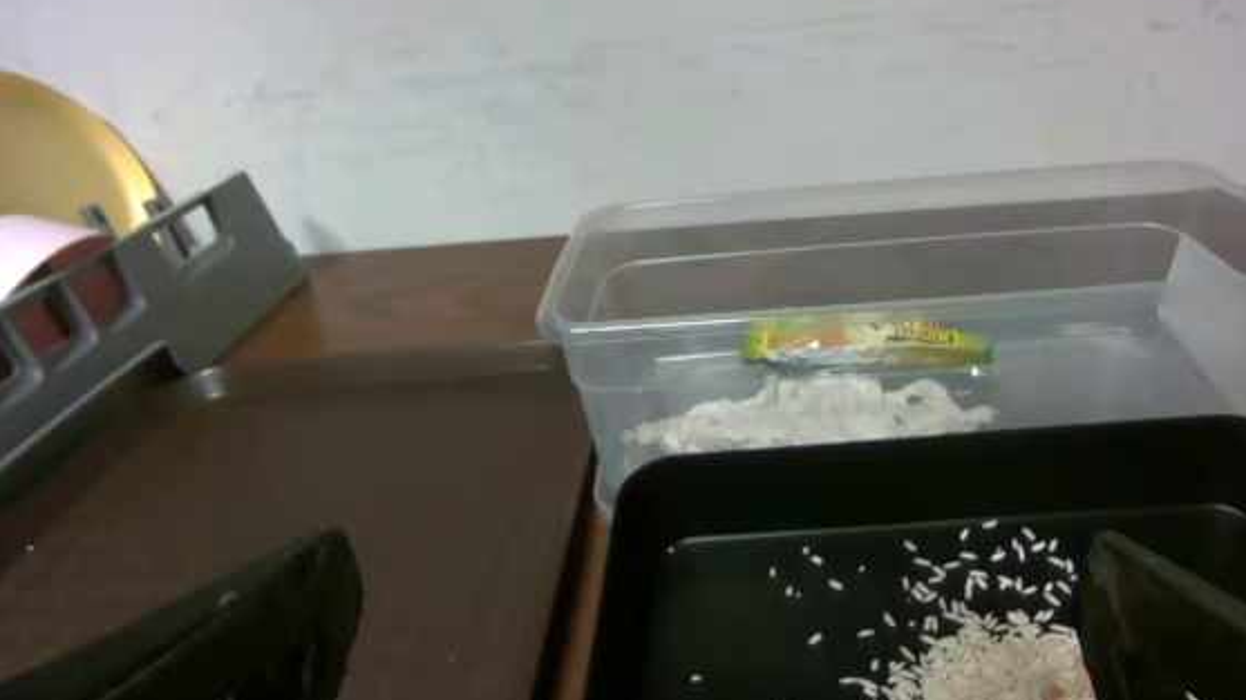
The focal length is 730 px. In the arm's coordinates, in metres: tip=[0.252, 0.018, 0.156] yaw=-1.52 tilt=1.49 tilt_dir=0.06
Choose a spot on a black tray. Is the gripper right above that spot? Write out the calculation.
Black tray: pixel (1213, 486)
Spot straight below the gripper: below the image
Error right in the image: about 0.190 m
Error up in the image: about 0.168 m
Image right, in the arm's axes = (cos(yaw), sin(yaw)) = (cos(-1.52), sin(-1.52)) = (0.051, -0.999)
Image up, in the arm's axes = (-sin(yaw), cos(yaw)) = (0.999, 0.051)
Move = error right * image right + error up * image up = 0.190 * (0.051, -0.999) + 0.168 * (0.999, 0.051) = (0.178, -0.181) m
New position = tip + move = (0.252, 0.018) + (0.178, -0.181) = (0.430, -0.163) m
Distance to move = sqrt(0.178^2 + (-0.181)^2) = 0.254 m
Lined up (within 0.02 m)? 0.254 >= 0.02, so no
